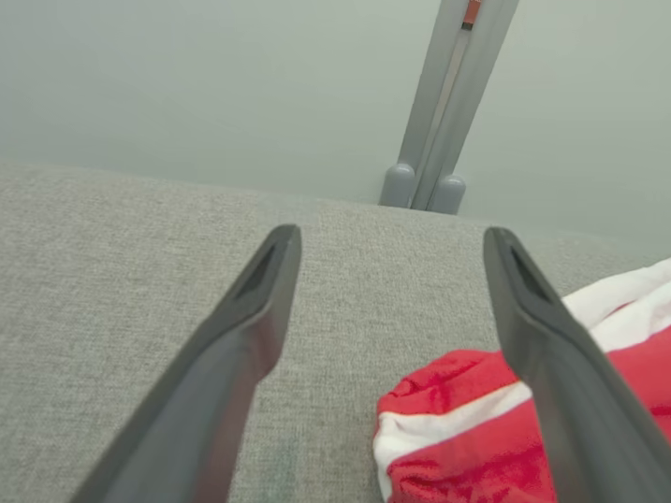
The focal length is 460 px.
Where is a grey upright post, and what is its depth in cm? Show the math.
Pixel: (473, 57)
Edge pixels: (431, 38), (497, 58)
Span in the image = sqrt((497 - 431)**2 + (58 - 38)**2) = 69 px
True span ~ 8.0 cm
Depth = focal length * true span / span in the image = 460 * 8.0 / 69 = 53.3 cm
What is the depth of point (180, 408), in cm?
6.1
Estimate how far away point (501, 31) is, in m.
0.504
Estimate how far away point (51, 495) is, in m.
0.127
